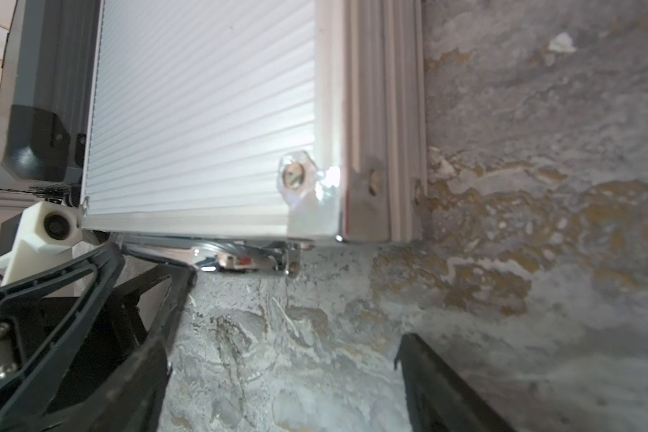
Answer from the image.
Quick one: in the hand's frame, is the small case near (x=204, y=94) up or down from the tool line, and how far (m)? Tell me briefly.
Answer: Move the gripper 0.071 m up.
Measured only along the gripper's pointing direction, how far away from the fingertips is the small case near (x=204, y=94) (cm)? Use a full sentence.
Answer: The forward distance from the fingertips along the approach axis to the small case near (x=204, y=94) is 4.5 cm.
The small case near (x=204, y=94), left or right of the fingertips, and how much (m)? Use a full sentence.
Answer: Measured left/right from the fingertips, the small case near (x=204, y=94) sits 0.031 m left.
